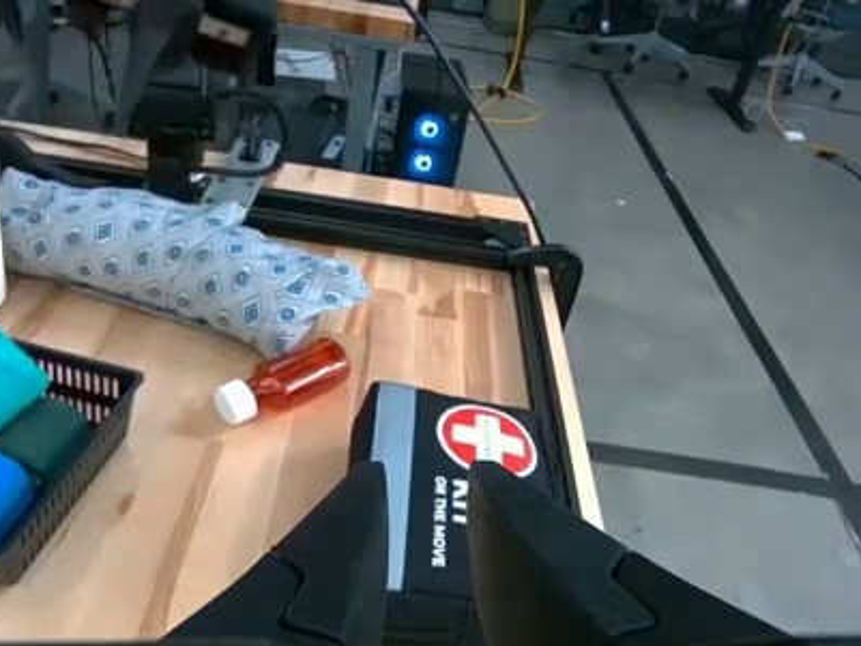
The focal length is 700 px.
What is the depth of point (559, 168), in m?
3.262
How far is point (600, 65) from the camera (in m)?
4.717
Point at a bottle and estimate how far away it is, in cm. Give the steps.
Position in the image: (305, 372)
Opposite edges: (217, 410), (345, 354)
Apparent size = sqrt((345 - 217)^2 + (410 - 354)^2) = 140 px
True size: about 10.7 cm
Distance = focal length * true size / apparent size = 700 * 10.7 / 140 = 53.5 cm
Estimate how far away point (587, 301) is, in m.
2.381
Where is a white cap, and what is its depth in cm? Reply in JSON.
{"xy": [235, 400], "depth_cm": 49.5}
